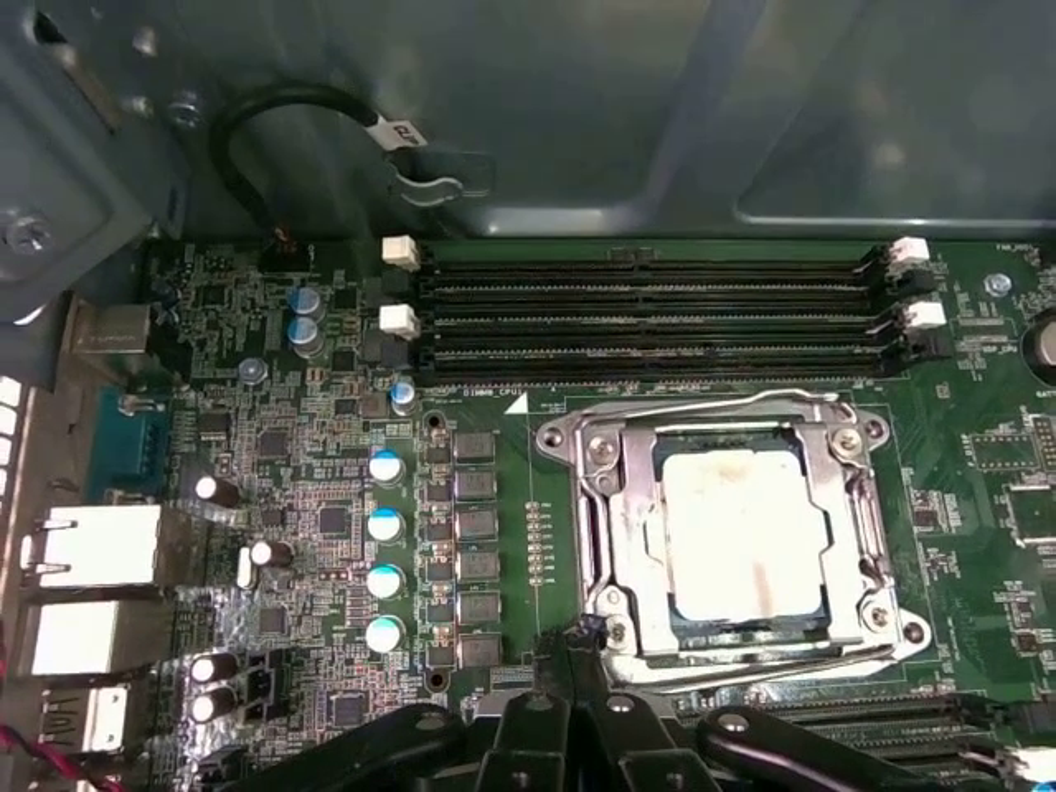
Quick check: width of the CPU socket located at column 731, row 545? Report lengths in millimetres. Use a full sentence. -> The real width of the CPU socket located at column 731, row 545 is roughly 84 mm.
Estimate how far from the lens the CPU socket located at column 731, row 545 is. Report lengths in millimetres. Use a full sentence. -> The distance from the camera to the CPU socket located at column 731, row 545 is 171 mm.
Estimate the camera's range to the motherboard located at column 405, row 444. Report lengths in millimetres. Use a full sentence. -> The camera's distance to the motherboard located at column 405, row 444 comes out to 180 mm.
